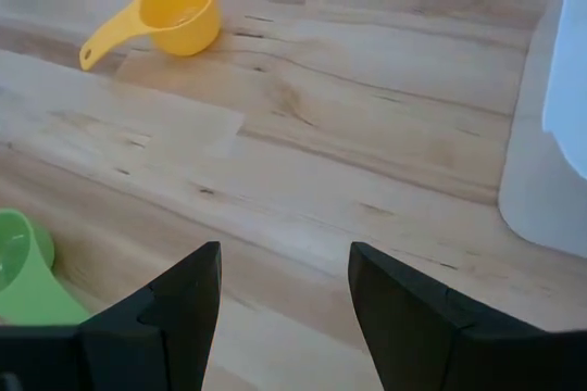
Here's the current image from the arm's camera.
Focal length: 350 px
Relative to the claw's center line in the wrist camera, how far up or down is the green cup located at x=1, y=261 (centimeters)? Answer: down: 8.5
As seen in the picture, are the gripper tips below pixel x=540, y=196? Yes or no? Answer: yes
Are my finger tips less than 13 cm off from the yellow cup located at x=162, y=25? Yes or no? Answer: no
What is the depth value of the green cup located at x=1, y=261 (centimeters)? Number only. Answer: 27.1
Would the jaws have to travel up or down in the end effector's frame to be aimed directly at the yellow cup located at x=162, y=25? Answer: up
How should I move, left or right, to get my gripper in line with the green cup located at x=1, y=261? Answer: left
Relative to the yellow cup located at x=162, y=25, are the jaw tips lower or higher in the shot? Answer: lower
